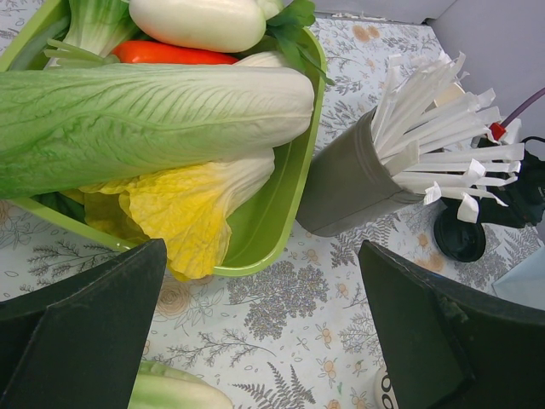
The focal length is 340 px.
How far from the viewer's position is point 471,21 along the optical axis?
2.377 feet

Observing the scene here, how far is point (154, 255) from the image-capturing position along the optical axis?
0.136 meters

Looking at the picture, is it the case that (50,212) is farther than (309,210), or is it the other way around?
(309,210)

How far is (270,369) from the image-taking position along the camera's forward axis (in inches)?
13.91

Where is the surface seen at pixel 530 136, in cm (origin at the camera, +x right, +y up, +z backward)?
(55.3, 14.8, -69.0)

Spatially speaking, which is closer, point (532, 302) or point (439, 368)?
point (439, 368)

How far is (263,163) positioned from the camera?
1.116 feet

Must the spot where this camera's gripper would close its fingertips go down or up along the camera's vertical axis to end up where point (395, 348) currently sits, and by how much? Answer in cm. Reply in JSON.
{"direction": "down", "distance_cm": 2.9}

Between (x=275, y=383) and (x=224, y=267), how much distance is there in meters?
0.157

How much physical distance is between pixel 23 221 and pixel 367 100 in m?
0.517

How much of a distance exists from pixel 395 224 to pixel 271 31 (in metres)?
0.323

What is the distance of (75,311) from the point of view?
3.17 inches

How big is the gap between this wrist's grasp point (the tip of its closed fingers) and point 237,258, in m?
0.199

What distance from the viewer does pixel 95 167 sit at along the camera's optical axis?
221 mm

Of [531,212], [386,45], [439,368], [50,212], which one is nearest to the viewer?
[439,368]

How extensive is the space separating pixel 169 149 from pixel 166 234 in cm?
6.4

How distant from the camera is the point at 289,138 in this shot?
0.316 metres

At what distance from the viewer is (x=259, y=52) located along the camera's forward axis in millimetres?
358

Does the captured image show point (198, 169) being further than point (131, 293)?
Yes

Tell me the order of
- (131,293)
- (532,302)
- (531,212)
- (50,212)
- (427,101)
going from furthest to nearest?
1. (532,302)
2. (531,212)
3. (427,101)
4. (50,212)
5. (131,293)

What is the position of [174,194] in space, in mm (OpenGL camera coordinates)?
(-66, 9, -240)

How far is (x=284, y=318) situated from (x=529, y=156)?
0.397 metres

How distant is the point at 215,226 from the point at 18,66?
7.89 inches

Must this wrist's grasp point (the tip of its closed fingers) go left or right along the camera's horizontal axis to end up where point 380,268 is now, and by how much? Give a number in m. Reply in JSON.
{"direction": "right", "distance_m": 0.045}

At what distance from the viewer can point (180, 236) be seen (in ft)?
0.747

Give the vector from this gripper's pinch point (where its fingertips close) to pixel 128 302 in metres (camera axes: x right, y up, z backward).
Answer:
(-0.044, -0.014, 0.039)

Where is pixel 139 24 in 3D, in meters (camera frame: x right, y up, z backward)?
(-0.109, 0.157, -0.284)
